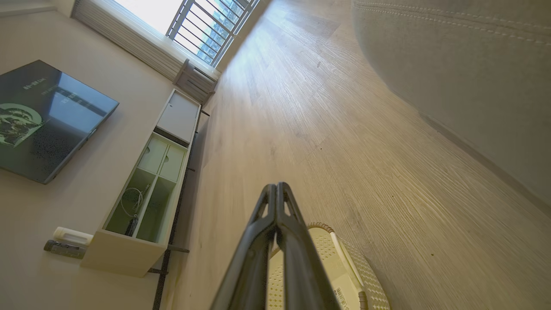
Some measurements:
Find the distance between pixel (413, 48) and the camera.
It's 0.271 meters away.
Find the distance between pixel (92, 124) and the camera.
It's 1.799 meters away.
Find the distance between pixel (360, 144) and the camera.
It's 0.670 meters away.
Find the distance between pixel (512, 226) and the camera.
It's 0.338 meters away.
